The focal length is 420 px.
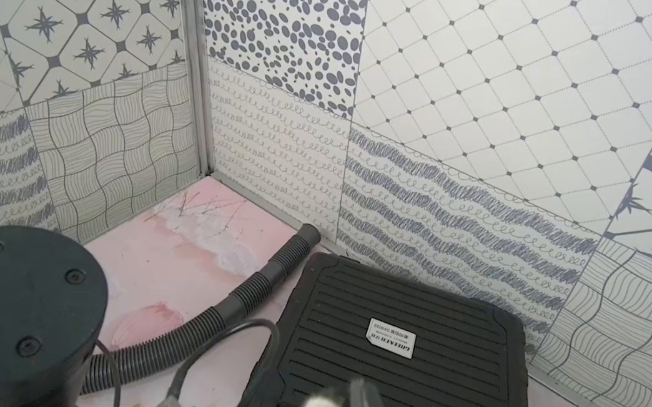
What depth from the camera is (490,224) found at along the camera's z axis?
0.65 metres

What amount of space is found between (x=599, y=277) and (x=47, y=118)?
0.90 metres

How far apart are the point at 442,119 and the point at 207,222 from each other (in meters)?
0.53

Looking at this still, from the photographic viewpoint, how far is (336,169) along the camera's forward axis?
0.81m

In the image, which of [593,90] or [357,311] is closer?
[593,90]

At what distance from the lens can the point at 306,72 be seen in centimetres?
74.8

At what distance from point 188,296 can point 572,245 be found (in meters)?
0.62

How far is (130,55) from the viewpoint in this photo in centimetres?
79.1

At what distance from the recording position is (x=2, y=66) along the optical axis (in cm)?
63.6

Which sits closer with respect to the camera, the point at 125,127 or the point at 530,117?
the point at 530,117

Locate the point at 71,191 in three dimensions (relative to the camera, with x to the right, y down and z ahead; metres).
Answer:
(-0.480, -0.024, 0.815)

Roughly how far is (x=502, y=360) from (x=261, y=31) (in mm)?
656

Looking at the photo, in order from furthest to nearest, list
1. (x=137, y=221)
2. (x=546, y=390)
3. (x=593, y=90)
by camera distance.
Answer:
(x=137, y=221), (x=546, y=390), (x=593, y=90)

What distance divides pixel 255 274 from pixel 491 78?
0.48m

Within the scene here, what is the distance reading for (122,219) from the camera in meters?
0.94

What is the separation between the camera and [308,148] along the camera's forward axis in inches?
32.58

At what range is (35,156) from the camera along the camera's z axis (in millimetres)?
734

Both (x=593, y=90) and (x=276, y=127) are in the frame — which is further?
(x=276, y=127)

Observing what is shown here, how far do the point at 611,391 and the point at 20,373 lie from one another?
78.1 centimetres

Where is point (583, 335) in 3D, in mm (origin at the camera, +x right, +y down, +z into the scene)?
(395, 186, 640)

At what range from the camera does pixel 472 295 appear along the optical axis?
0.74 m

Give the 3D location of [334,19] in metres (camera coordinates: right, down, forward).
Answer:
(0.015, -0.280, 0.663)

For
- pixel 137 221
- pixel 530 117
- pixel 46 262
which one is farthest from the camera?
pixel 137 221
